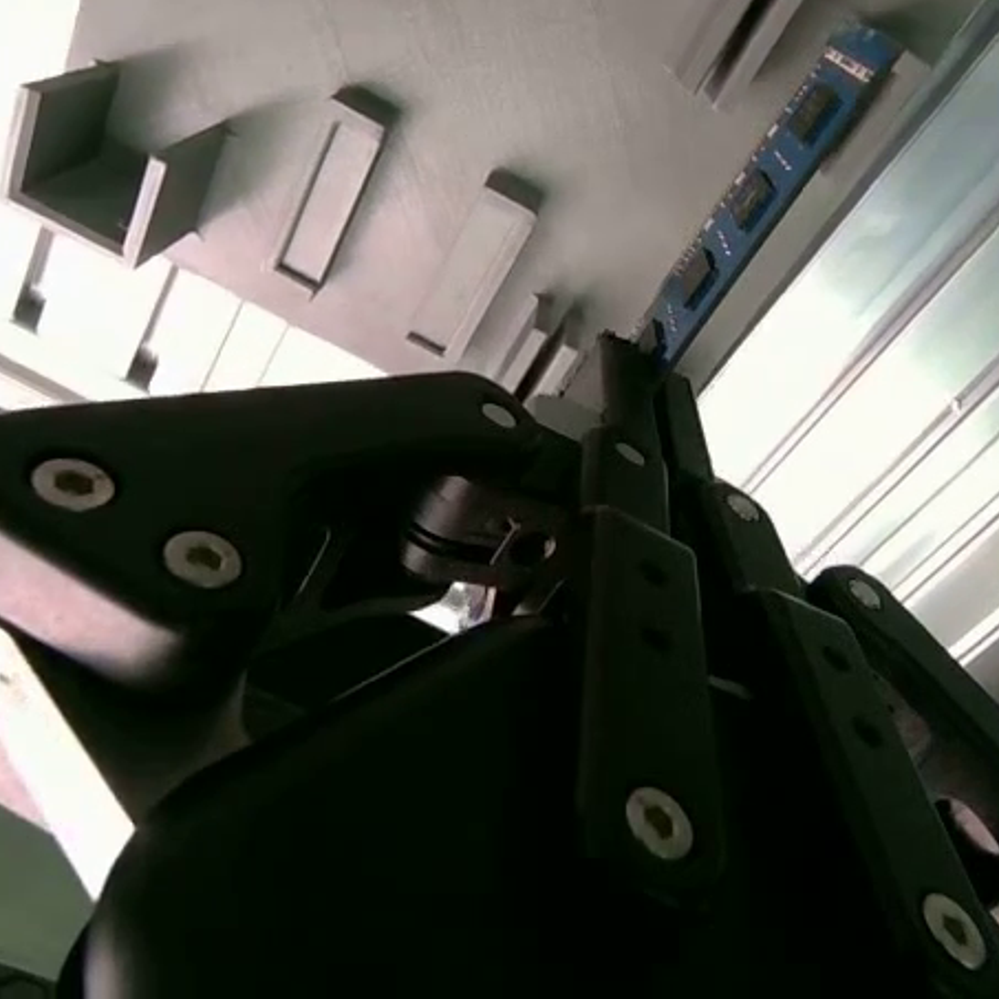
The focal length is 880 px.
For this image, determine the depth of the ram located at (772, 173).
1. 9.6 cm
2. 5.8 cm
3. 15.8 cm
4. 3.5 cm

3.

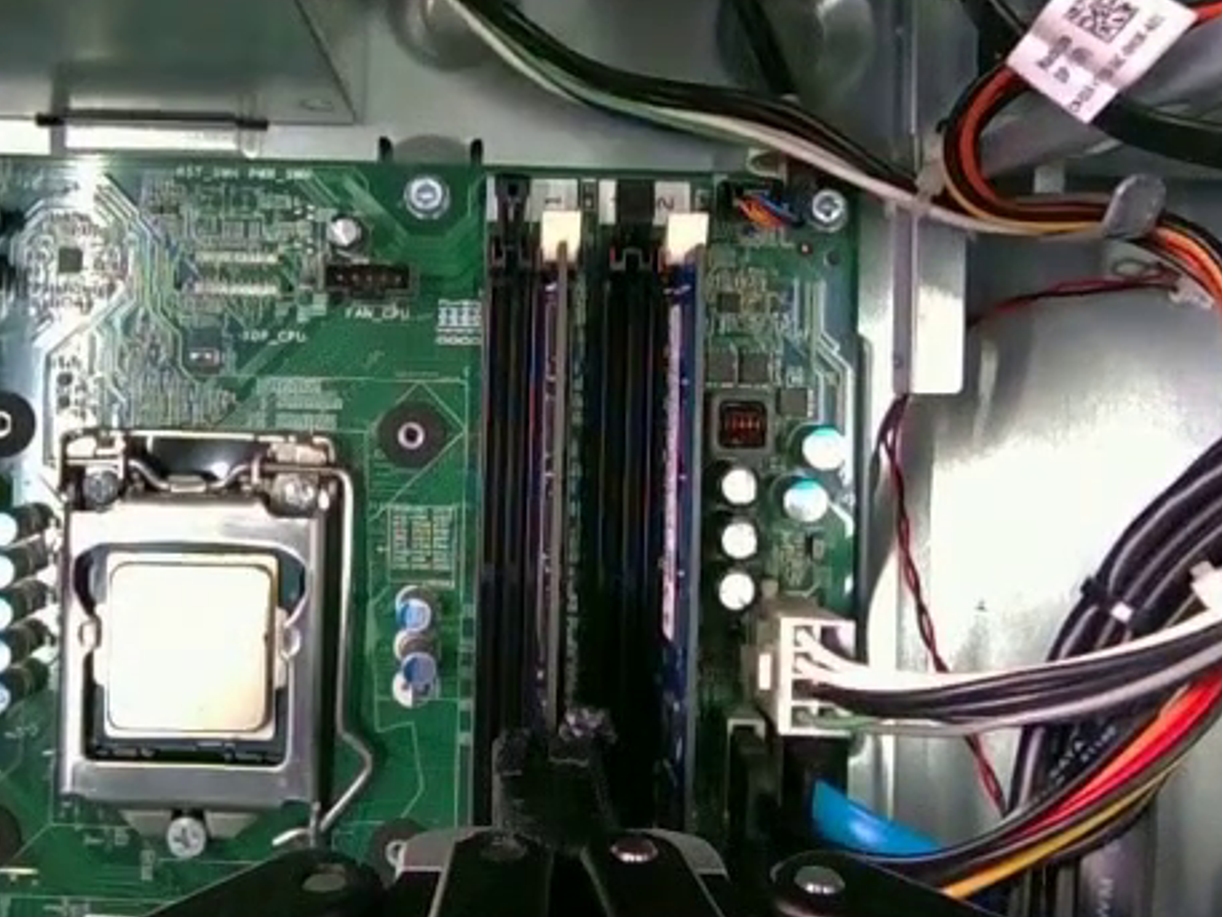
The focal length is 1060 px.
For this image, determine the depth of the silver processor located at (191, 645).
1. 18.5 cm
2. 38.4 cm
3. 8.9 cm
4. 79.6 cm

1.

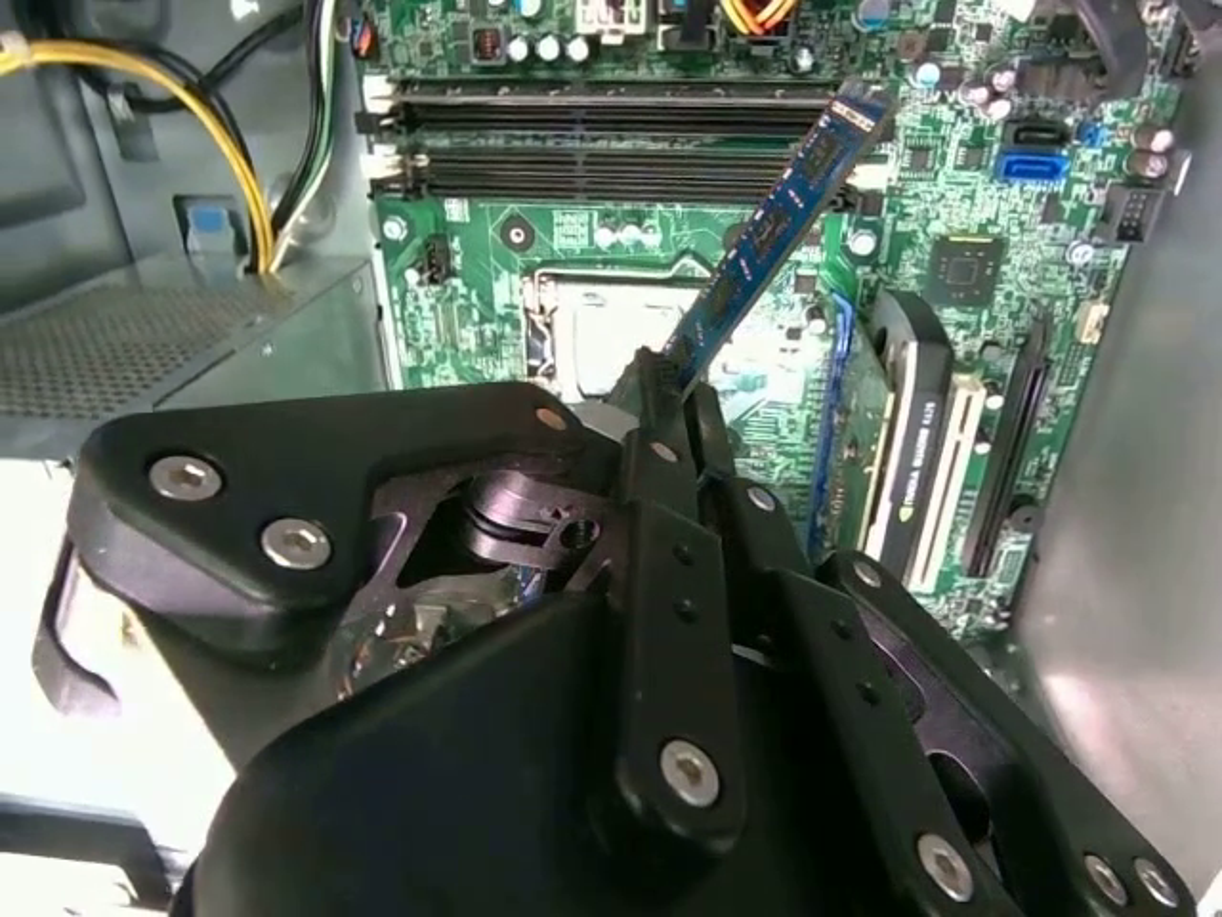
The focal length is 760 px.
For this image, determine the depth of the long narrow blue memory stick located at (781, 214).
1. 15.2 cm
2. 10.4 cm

1.

